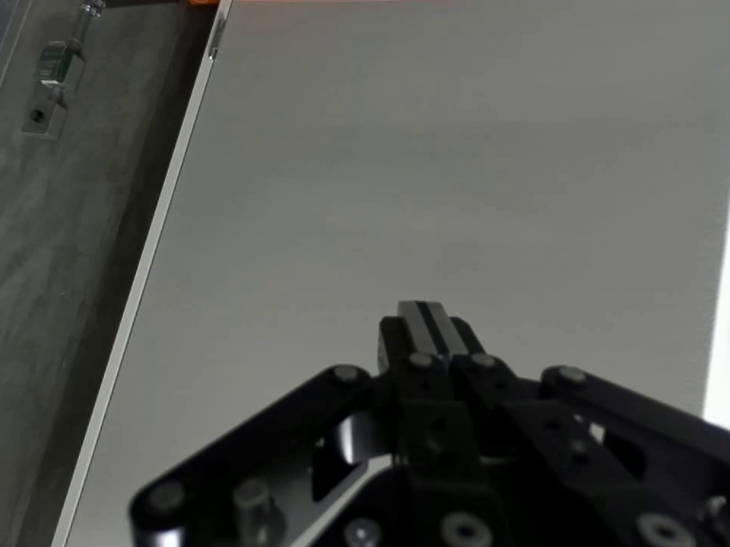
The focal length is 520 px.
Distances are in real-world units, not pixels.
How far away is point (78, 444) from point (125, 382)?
50.5 centimetres

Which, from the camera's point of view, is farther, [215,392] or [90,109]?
[90,109]

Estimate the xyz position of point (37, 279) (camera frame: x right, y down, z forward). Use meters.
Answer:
(-0.740, 0.015, 1.117)

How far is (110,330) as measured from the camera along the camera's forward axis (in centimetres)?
103.6

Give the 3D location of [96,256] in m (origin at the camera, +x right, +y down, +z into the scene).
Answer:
(-0.586, -0.037, 1.087)

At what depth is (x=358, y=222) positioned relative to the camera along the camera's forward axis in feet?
1.652

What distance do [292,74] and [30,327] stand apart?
2.874 feet

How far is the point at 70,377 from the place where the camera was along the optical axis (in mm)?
1034

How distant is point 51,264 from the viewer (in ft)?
3.661

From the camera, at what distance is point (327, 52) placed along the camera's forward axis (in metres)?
0.609

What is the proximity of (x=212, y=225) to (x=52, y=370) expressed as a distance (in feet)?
2.267

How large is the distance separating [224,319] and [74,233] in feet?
2.474

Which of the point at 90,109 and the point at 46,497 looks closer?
the point at 46,497

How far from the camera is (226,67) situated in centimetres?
70.7

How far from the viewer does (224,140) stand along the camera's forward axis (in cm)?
66.1

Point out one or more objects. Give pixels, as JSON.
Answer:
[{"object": "tall grey cabinet door", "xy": [448, 189]}]

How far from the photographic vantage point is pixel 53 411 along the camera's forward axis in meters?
1.026

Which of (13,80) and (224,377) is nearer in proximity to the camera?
(224,377)
